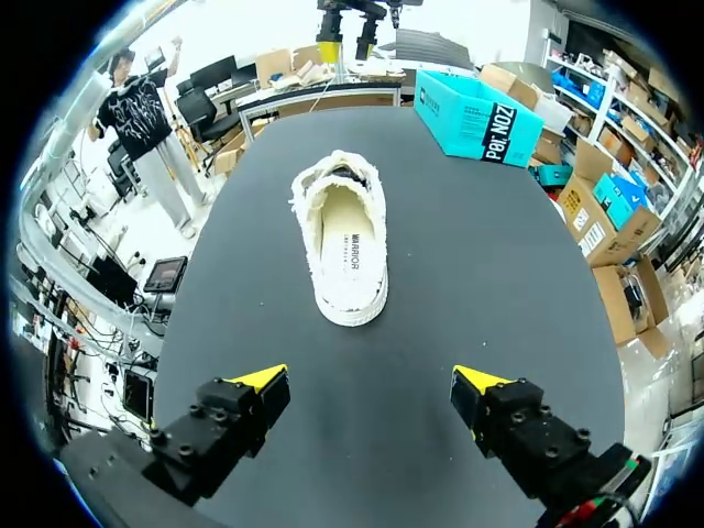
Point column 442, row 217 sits 32.0 cm from the camera.
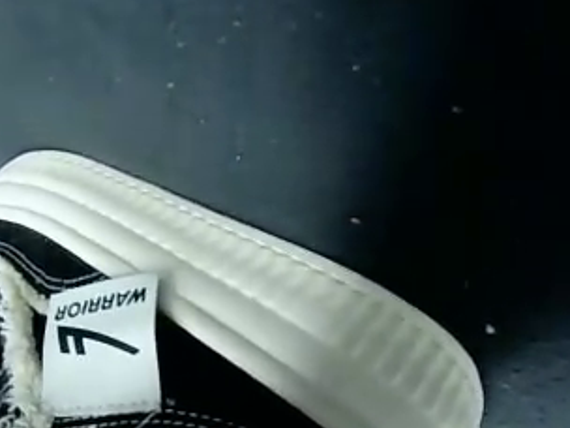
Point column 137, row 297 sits 9.8 cm from the camera.
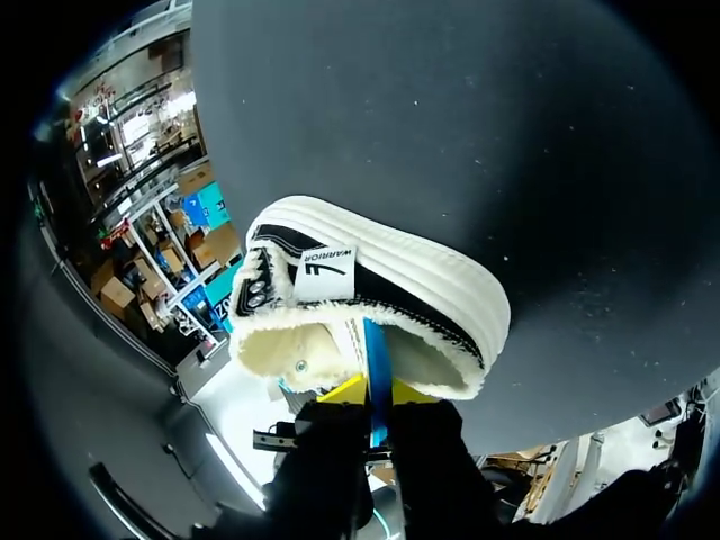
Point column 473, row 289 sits 10.5 cm from the camera.
